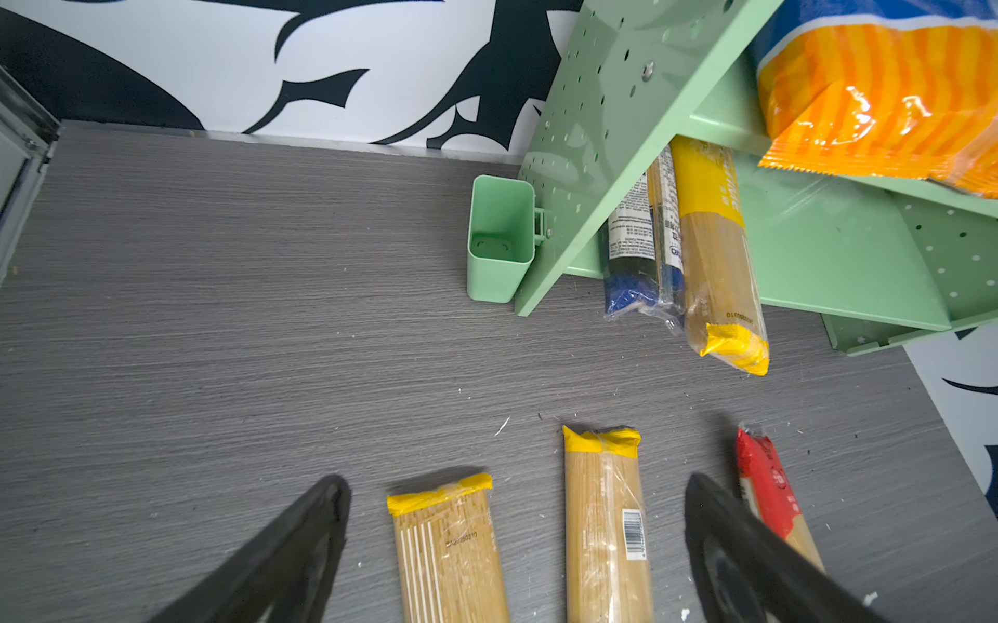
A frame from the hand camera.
1. Would the gripper still be short of the small green cup after advancing 60 centimetres in the direction it points?
no
2. Tell me if the tool tip is pointed at the small green cup with no more than 0.9 centimetres of miss.
no
